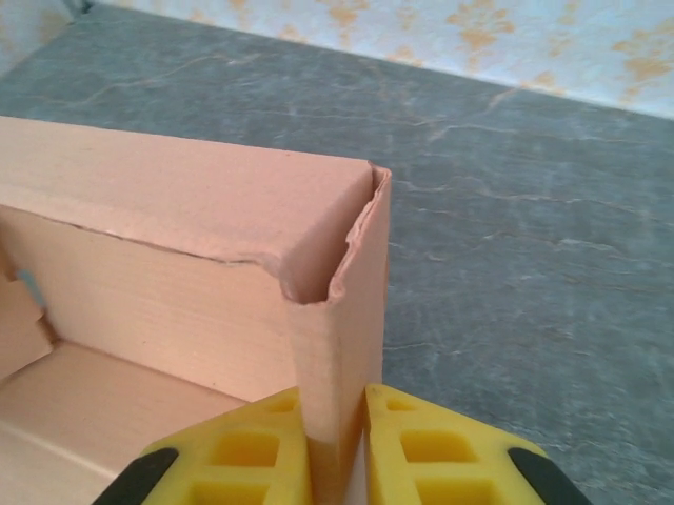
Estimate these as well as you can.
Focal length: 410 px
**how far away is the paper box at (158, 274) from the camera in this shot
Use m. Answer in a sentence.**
From the lens, the paper box at (158, 274) is about 0.136 metres away.

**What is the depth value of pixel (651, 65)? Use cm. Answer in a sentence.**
Pixel (651, 65) is at a depth of 33.6 centimetres.

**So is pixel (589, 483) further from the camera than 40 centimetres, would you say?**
no

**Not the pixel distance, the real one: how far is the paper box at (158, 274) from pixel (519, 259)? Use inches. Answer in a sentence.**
The estimated distance from pixel (519, 259) to the paper box at (158, 274) is 9.3 inches.

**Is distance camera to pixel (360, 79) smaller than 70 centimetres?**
yes

